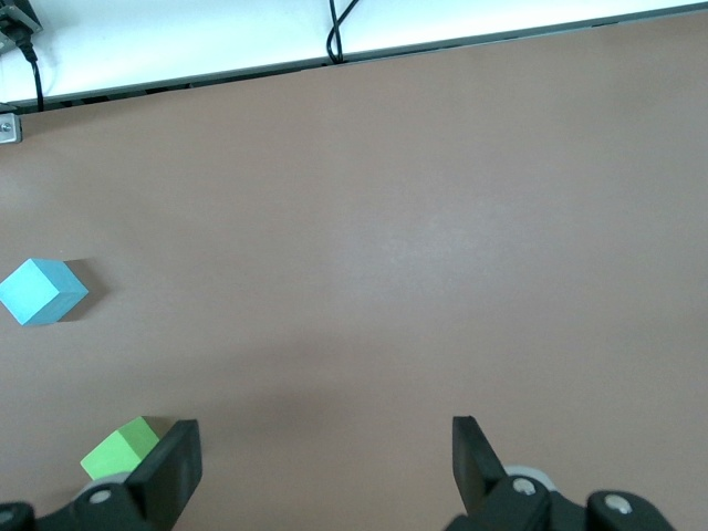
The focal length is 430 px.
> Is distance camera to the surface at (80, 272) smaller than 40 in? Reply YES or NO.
YES
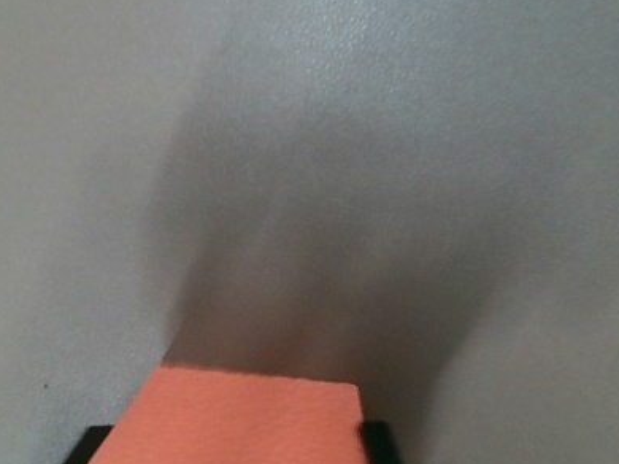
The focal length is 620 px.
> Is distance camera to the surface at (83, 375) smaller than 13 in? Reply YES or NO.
YES
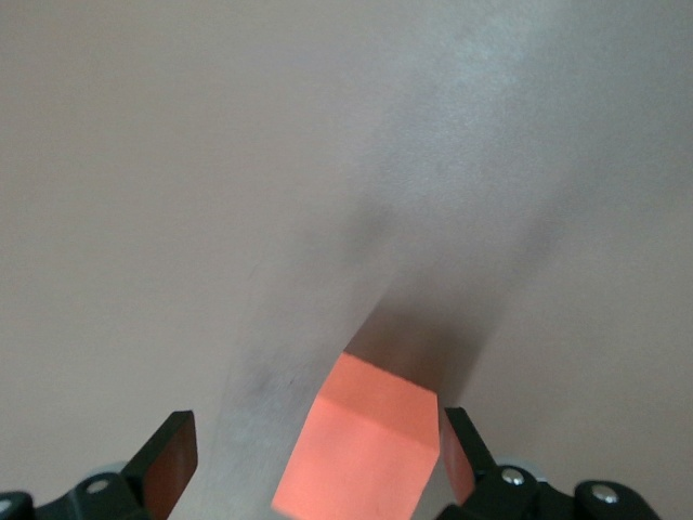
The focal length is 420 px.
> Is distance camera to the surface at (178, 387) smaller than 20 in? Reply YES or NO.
YES
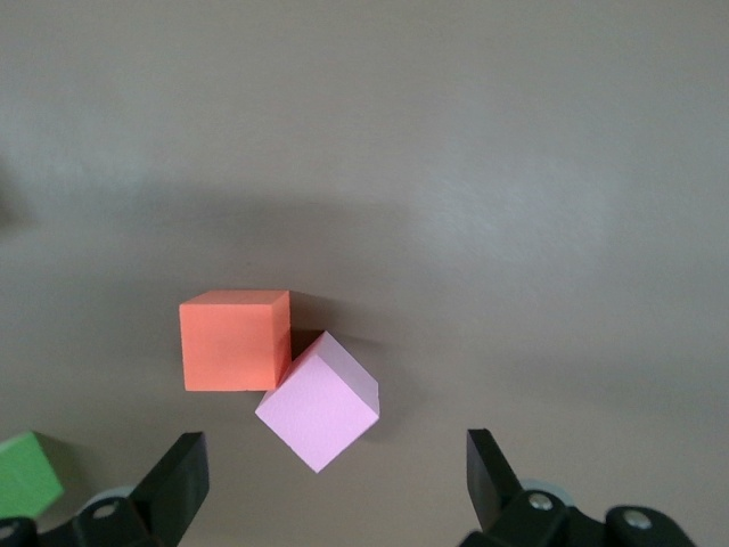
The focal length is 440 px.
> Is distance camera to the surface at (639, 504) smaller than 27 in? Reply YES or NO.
YES
